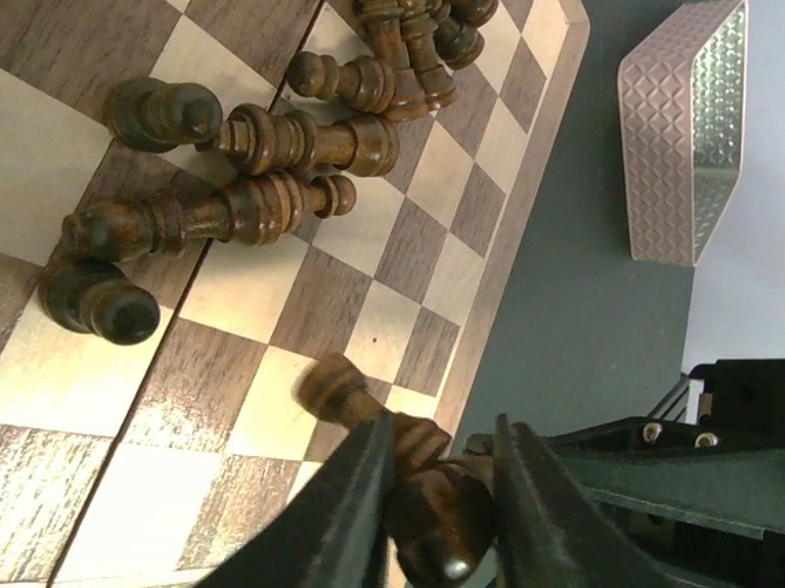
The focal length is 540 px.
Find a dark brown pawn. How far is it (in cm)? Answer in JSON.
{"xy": [153, 114], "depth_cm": 9.9}
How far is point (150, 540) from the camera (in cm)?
13.1
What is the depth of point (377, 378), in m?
0.19
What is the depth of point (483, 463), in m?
0.11
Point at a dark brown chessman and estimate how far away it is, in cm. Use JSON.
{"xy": [260, 209], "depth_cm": 12.3}
